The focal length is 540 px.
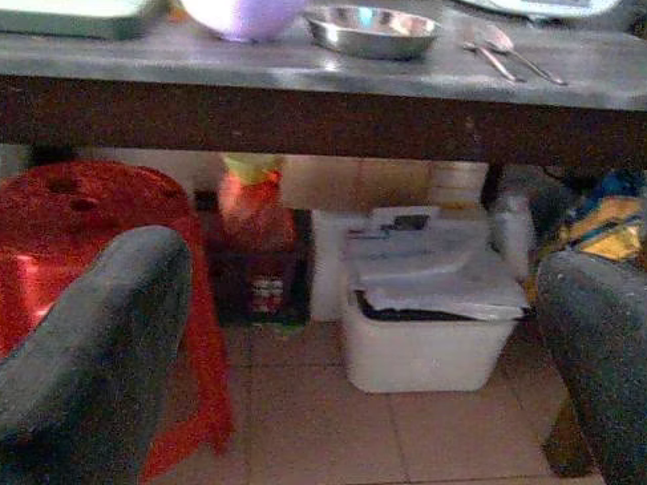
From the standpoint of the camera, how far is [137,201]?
79.0 centimetres

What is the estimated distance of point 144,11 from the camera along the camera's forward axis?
22.51 inches

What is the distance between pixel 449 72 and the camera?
54.3 centimetres

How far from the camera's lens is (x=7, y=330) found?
682 mm

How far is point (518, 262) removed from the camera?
3.758 ft

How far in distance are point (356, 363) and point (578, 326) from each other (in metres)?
1.02

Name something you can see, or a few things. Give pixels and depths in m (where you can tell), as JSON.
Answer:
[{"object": "white bin", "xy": [425, 324], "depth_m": 0.995}, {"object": "red stool", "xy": [87, 257]}]

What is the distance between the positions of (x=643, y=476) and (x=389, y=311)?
36.59 inches

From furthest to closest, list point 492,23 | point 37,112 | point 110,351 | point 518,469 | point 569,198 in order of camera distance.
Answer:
1. point 569,198
2. point 518,469
3. point 492,23
4. point 37,112
5. point 110,351

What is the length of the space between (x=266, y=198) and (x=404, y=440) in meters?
0.55

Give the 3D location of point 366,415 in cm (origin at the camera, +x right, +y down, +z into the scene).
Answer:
(8.3, 33.9, 106.6)

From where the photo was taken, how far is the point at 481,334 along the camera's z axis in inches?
40.41

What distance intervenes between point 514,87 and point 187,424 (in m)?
0.71

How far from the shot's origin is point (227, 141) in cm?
56.2

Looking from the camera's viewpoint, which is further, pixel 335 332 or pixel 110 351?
pixel 335 332

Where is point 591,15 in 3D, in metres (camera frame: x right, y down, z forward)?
(0.438, -0.371, 0.864)

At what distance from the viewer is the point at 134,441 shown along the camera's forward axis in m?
0.08

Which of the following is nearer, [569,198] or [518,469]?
[518,469]
